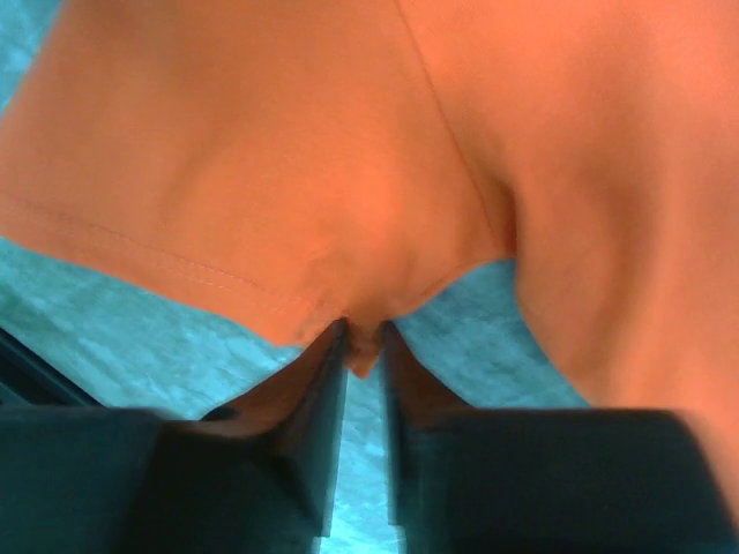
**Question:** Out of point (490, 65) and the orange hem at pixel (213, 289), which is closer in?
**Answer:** Point (490, 65), I think.

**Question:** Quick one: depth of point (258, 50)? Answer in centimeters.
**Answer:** Approximately 11.5 centimeters.

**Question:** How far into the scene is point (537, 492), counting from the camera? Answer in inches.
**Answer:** Roughly 1.2 inches from the viewpoint.

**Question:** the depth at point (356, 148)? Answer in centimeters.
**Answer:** 12.2 centimeters from the camera.

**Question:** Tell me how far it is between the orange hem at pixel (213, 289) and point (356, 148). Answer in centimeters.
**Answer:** ~7.3 centimeters

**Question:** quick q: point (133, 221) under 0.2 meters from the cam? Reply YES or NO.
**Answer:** YES.

